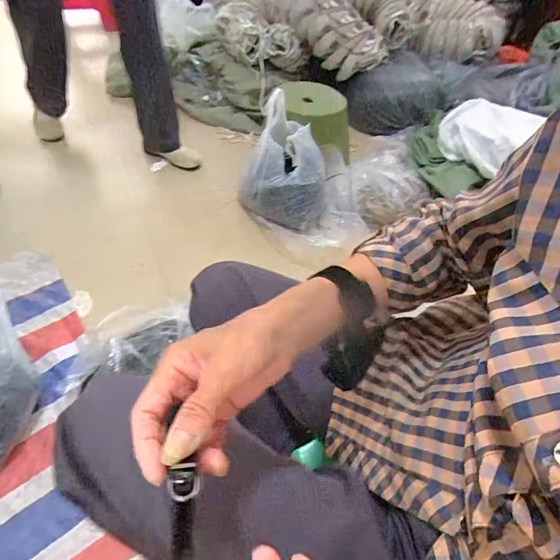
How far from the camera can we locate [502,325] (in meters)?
0.224

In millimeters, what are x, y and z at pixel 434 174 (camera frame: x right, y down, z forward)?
(494, -338, 1221)

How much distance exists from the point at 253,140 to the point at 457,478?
4.652ft

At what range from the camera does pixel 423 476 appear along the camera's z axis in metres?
0.280

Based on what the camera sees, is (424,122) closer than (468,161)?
No

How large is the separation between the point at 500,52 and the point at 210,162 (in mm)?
1405

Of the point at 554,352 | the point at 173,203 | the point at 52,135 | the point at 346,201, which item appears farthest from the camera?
the point at 52,135

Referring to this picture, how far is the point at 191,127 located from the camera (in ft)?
4.879

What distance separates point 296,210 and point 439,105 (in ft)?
2.623

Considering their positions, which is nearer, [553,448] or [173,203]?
[553,448]

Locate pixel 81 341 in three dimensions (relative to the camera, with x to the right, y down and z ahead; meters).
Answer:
(-0.432, 0.133, 0.832)

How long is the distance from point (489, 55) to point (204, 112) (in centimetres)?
126.8

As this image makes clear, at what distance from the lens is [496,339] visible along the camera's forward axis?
221mm

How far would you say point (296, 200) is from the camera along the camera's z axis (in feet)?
3.457

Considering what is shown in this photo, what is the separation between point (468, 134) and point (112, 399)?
124.3cm

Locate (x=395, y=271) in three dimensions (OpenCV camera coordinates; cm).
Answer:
(10.1, -0.7, 33.7)

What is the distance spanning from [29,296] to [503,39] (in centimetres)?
210.6

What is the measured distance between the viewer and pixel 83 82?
2301 mm

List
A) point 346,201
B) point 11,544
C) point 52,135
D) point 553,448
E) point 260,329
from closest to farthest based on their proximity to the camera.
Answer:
point 553,448, point 260,329, point 11,544, point 346,201, point 52,135

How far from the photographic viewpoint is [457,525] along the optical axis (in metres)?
0.248

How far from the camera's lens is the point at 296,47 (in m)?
1.480

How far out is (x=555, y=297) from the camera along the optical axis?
21.4 cm

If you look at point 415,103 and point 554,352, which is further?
point 415,103
